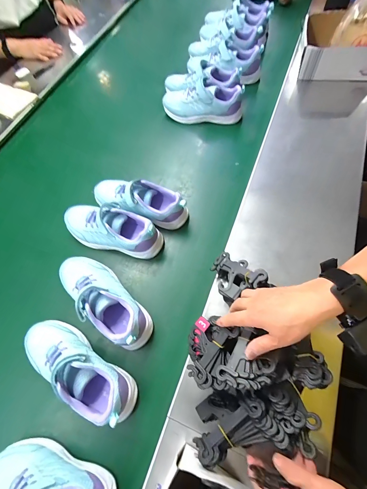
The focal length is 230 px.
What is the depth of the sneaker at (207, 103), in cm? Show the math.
Edge pixels: (162, 100), (242, 101)
Real span across the view ≈ 24.1 cm
Span in the image = √((242 - 162)² + (101 - 100)²) = 80 px
Depth = focal length × real span / span in the image = 230 × 24.1 / 80 = 69.3 cm
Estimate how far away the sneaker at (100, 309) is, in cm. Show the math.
Edge pixels: (66, 259), (141, 347)
Real span across the view ≈ 22.5 cm
Span in the image = √((141 - 66)² + (347 - 259)²) = 116 px
Depth = focal length × real span / span in the image = 230 × 22.5 / 116 = 44.6 cm
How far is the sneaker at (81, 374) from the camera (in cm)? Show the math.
Edge pixels: (28, 329), (128, 417)
Real span across the view ≈ 23.2 cm
Span in the image = √((128 - 28)² + (417 - 329)²) = 133 px
Depth = focal length × real span / span in the image = 230 × 23.2 / 133 = 40.1 cm
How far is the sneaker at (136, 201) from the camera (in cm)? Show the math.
Edge pixels: (96, 184), (188, 218)
Real span across the view ≈ 23.3 cm
Span in the image = √((188 - 96)² + (218 - 184)²) = 98 px
Depth = focal length × real span / span in the image = 230 × 23.3 / 98 = 54.7 cm
